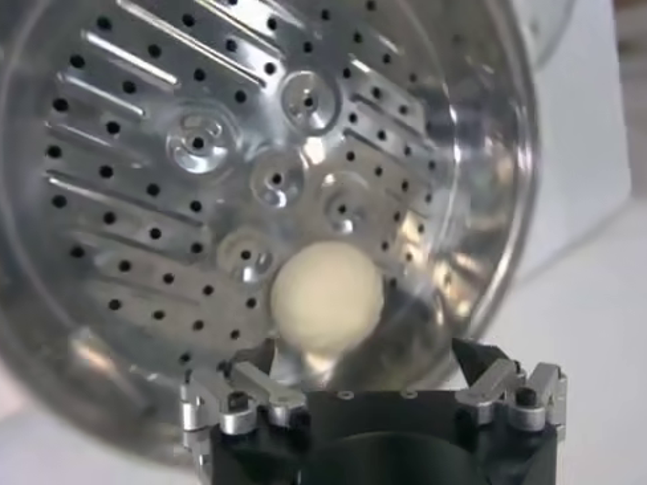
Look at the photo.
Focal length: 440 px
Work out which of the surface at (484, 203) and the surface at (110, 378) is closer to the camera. the surface at (110, 378)
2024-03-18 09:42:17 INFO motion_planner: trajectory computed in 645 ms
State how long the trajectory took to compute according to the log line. The trajectory took 645 ms to compute.
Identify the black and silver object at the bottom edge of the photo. It is a gripper with two fingers.
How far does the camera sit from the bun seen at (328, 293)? 27.8 cm
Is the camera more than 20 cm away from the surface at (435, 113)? yes
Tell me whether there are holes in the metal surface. Yes, the metal surface has many small holes in it.
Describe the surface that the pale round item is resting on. It is resting on a shiny, perforated metal surface inside a round metal container.
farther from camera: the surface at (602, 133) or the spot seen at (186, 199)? the surface at (602, 133)
